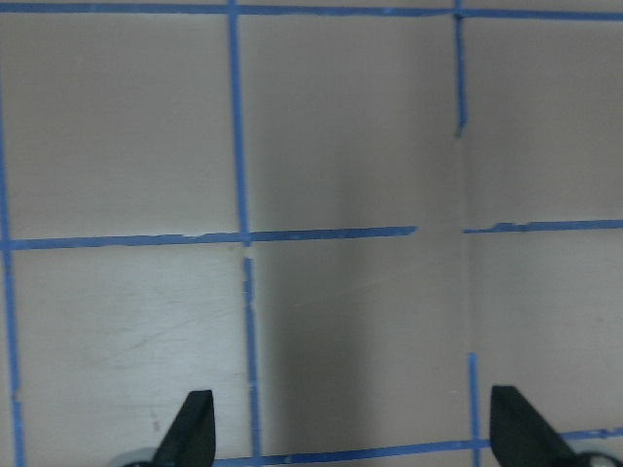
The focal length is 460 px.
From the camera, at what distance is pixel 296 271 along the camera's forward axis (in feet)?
1.575

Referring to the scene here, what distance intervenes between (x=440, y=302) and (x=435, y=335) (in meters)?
0.037

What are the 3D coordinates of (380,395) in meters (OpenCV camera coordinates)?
(0.066, 0.177, 0.496)

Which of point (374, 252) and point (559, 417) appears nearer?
point (374, 252)

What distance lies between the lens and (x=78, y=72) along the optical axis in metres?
0.447

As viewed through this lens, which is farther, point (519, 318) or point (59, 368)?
point (519, 318)

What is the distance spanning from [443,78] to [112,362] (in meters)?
0.455

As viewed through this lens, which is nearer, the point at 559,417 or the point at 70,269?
the point at 70,269

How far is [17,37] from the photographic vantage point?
439 millimetres

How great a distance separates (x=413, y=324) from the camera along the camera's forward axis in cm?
49.5

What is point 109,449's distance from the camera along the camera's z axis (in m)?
0.471

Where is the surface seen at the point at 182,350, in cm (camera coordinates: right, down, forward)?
(-14.2, 12.2, 47.3)

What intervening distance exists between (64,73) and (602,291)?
616 mm

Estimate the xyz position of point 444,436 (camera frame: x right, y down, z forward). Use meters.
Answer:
(0.139, 0.226, 0.505)

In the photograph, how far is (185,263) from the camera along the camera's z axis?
0.469 meters

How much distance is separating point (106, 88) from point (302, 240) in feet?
0.811

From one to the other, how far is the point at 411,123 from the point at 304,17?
15.5cm

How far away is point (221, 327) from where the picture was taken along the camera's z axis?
47.6 cm

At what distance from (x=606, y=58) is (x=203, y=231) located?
1.560ft

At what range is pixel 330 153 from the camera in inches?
18.77

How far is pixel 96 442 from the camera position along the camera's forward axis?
46.9cm
